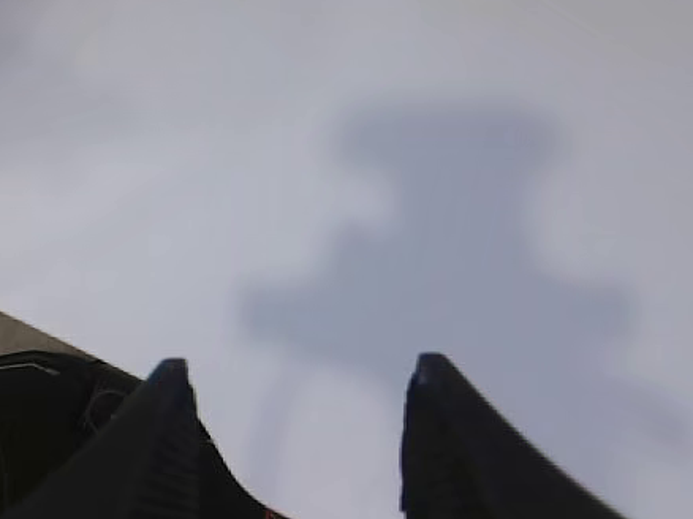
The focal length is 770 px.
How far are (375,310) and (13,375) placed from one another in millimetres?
793

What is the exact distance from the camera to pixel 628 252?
14.16 inches

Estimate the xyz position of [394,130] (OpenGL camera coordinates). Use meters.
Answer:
(0.023, 0.062, -0.371)

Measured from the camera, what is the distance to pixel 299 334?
0.355m

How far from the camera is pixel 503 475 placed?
86 millimetres

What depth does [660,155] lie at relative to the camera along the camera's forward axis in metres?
0.367

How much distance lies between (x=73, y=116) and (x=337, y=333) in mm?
168

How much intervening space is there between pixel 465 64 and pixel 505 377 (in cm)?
14.9

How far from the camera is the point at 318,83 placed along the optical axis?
0.375m

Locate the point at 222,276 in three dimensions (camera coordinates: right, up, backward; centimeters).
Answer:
(-5.8, -0.8, -36.0)

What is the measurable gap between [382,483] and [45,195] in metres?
0.206

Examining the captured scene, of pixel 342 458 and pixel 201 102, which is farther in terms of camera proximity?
pixel 201 102

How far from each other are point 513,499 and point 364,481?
0.272m

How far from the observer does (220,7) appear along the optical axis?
1.257 feet

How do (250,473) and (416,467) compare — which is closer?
(416,467)

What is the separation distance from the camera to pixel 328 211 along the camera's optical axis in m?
0.365

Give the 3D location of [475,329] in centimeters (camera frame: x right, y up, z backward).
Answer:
(5.8, -3.1, -35.5)

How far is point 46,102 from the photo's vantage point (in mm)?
376

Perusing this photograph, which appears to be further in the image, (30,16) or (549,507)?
(30,16)

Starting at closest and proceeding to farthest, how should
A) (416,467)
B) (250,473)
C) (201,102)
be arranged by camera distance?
(416,467) → (250,473) → (201,102)

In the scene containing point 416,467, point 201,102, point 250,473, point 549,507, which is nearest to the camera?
point 549,507

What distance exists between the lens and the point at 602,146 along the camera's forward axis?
0.368 meters

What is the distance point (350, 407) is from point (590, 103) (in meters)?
0.181
